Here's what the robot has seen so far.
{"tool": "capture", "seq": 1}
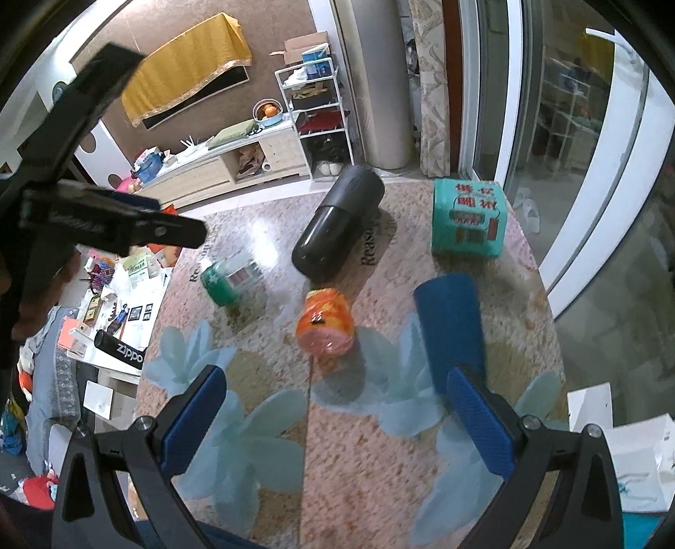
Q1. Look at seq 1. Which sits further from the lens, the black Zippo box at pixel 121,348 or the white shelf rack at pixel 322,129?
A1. the white shelf rack

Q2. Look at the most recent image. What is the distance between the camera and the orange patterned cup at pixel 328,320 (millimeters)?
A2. That's 263 millimeters.

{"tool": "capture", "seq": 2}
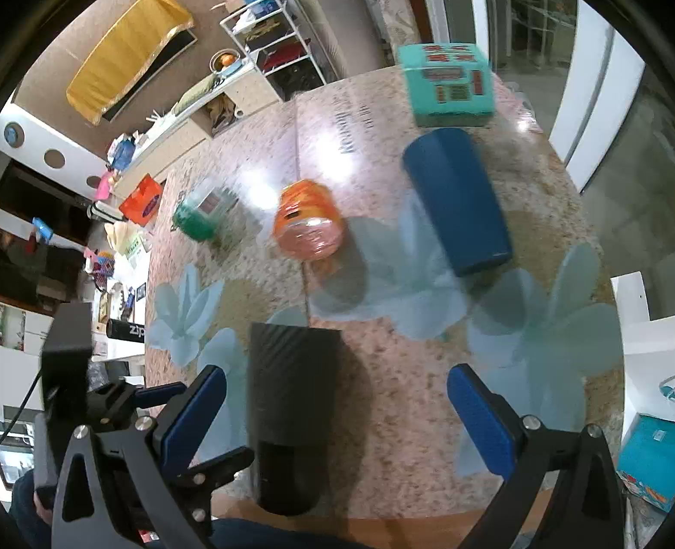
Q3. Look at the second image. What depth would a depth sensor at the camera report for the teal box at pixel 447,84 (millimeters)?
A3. Roughly 192 millimeters from the viewpoint.

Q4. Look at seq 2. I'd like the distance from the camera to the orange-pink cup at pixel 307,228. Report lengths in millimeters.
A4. It's roughly 221 millimeters from the lens.

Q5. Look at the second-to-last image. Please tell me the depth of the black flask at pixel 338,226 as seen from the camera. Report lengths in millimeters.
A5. The black flask at pixel 338,226 sits about 337 millimeters away.

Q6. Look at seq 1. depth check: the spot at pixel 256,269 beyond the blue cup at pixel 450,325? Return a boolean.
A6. true

